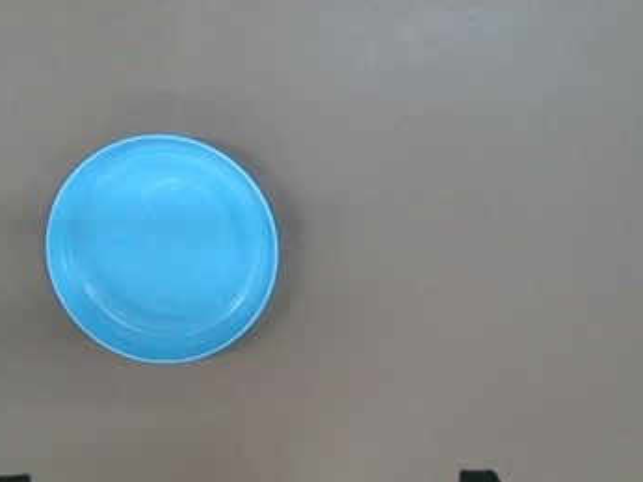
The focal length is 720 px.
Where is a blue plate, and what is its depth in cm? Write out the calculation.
Position in the image: (160, 229)
Edges: (47, 248), (277, 248)
Span in pixels = 277 − 47 = 230 px
Actual span ≈ 19.7 cm
Distance = focal length × actual span / span in pixels = 720 × 19.7 / 230 = 61.7 cm
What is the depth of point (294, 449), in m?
0.66
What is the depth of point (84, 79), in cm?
61.3
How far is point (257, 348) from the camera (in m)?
0.65
